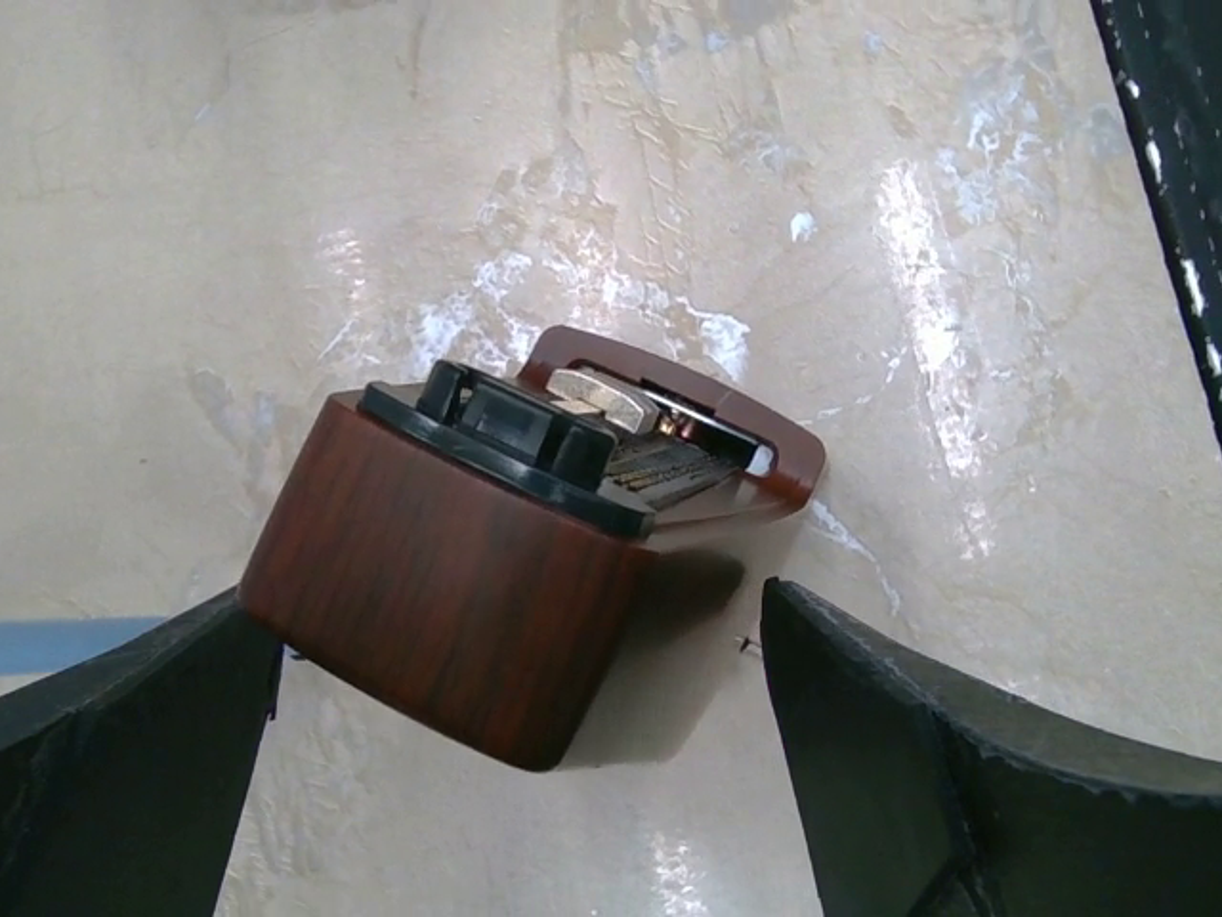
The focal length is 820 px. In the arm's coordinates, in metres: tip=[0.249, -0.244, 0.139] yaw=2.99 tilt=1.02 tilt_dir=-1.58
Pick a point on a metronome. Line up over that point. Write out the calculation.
Metronome: pixel (447, 574)
Where the gripper would land: (518, 600)
Error right in the picture ≈ 0.012 m (as if seen from straight overhead; perspective puts the point's pixel left of the landing spot)
Error up in the picture ≈ 0.003 m
Picture right, in the arm's axes = (cos(yaw), sin(yaw)) = (cos(2.99), sin(2.99)) = (-0.989, 0.151)
Picture up, in the arm's axes = (-sin(yaw), cos(yaw)) = (-0.151, -0.989)
Move = error right × picture right + error up × picture up = 0.012 × (-0.989, 0.151) + 0.003 × (-0.151, -0.989) = (-0.012, -0.001) m
Target = tip + move = (0.249, -0.244) + (-0.012, -0.001) = (0.237, -0.245) m
Length of the move = √((-0.012)² + (-0.001)²) = 0.012 m
Lined up before moving (within 0.02 m)? 0.012 < 0.02, so yes
